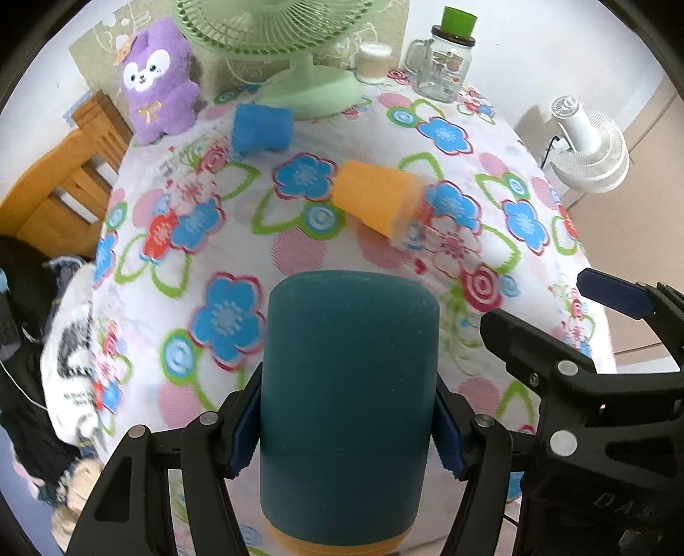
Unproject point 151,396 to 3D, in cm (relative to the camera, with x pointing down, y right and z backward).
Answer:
(10.5, -20.5, -21.0)

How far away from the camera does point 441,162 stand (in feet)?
0.978

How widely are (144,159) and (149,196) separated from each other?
0.352 ft

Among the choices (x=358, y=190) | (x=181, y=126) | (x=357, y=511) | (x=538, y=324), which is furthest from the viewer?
(x=181, y=126)

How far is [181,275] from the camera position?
24.7cm

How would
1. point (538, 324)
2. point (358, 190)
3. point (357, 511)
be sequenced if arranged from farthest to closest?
point (538, 324) → point (358, 190) → point (357, 511)

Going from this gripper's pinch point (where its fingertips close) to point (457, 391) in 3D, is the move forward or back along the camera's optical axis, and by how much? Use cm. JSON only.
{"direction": "forward", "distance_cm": 9.3}

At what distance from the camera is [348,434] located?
0.234 feet

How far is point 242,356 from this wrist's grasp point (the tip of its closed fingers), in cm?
13.7

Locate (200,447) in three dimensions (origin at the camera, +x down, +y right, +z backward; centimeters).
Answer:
(4.3, -4.2, -5.9)

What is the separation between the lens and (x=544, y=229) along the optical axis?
27.9cm

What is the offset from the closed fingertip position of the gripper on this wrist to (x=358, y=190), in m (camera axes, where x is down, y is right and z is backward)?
(-0.130, 0.013, -0.090)

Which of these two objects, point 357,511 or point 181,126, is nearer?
point 357,511

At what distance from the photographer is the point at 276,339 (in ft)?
0.279

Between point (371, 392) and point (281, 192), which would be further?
point (281, 192)

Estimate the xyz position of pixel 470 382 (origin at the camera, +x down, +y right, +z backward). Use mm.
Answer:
(82, 122, -226)

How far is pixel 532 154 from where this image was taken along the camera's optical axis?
2.245 feet

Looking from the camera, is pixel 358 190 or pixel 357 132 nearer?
pixel 358 190

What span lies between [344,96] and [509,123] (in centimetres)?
59.8

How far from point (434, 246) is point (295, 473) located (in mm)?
249

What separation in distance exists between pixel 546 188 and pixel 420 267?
0.975 ft

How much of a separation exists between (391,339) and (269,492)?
0.071 meters

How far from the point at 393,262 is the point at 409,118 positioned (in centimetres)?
25.2

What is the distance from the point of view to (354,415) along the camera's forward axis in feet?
0.239

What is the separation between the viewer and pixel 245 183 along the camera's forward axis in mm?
280

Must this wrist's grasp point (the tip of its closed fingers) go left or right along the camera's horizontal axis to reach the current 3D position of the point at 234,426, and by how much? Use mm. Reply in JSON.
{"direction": "left", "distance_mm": 35}

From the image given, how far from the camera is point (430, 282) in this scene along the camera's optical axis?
0.251m
